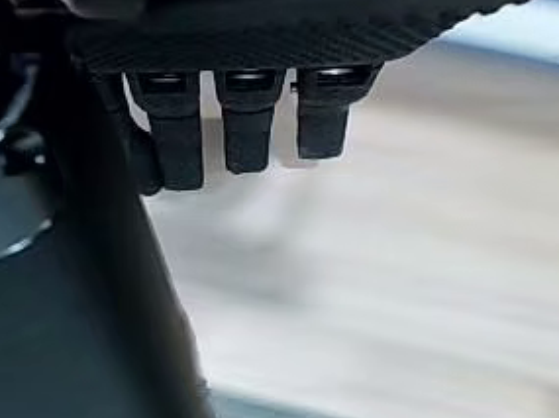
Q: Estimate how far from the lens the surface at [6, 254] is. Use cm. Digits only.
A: 5.3
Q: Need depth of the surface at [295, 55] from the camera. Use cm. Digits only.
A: 7.3
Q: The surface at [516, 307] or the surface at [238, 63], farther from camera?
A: surface at [516, 307]
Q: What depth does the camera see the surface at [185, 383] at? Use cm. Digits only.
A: 7.4
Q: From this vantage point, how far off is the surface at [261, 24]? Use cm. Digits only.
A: 6.2
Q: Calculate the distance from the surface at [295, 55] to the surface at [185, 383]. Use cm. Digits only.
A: 4.3
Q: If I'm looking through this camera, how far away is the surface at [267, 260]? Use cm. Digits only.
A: 23.6
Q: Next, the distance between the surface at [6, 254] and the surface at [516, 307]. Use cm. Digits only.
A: 21.4
